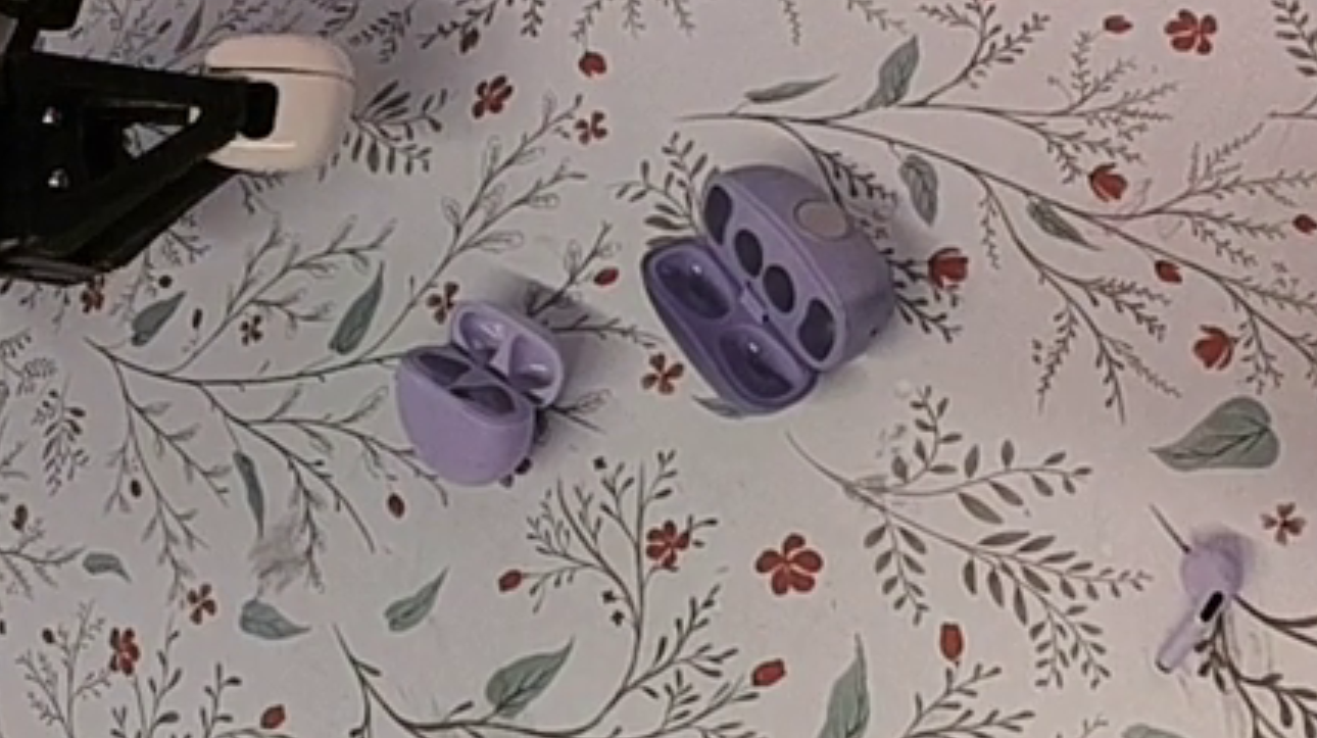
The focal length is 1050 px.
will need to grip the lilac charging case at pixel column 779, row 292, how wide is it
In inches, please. 2.2
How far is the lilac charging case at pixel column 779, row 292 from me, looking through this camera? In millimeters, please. 269
